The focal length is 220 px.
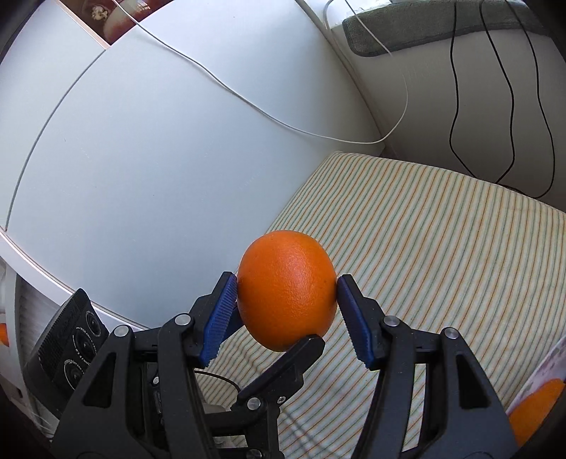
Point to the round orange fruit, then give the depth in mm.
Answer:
(287,290), 100 mm

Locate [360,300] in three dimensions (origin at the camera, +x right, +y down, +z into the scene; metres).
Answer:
(0.034, 0.034, 0.088)

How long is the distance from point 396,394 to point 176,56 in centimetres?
36.2

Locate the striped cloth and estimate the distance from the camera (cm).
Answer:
[442,247], 18.0 cm

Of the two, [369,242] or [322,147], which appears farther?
[322,147]

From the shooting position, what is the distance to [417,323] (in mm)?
158

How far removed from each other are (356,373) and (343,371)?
0.013 m

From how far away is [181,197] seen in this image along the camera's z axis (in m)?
0.276

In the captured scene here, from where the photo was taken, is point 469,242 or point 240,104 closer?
point 469,242

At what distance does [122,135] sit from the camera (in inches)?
7.97

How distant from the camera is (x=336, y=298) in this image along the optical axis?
0.112 meters

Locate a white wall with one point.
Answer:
[159,170]

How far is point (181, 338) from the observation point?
0.204 ft

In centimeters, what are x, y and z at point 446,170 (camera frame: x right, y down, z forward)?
(20.9, -6.8, 21.8)

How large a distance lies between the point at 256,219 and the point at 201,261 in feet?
0.367

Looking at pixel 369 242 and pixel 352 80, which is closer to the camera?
pixel 369 242

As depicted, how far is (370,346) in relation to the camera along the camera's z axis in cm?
6.3

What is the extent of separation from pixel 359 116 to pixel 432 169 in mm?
234

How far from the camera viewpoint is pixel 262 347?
24.2 cm

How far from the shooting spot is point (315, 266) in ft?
0.355
